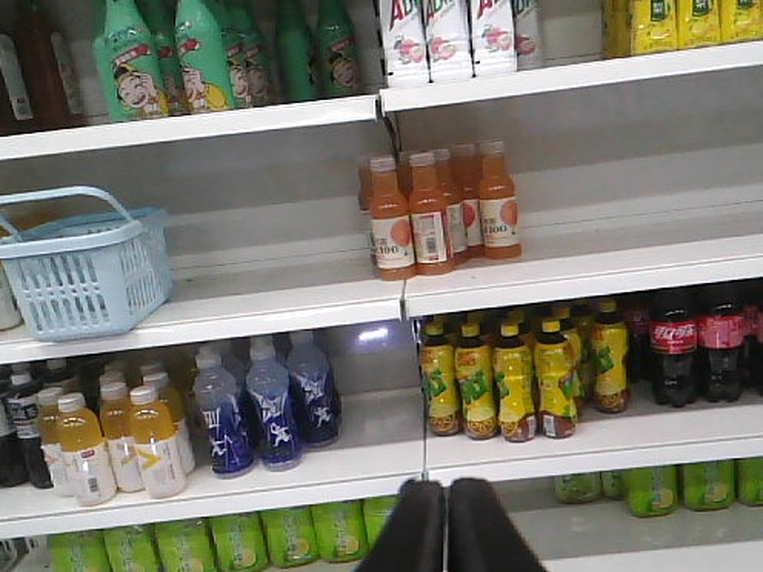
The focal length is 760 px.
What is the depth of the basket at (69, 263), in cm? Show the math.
True size ≈ 24.3 cm
Opposite edges: (5, 270), (166, 254)
Size in the image = sqrt((166 - 5)^2 + (270 - 254)^2) = 162 px
Depth = focal length * true size / size in the image = 760 * 24.3 / 162 = 114.0 cm
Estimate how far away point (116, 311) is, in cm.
111.7
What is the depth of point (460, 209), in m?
1.296
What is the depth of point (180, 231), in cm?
145.9
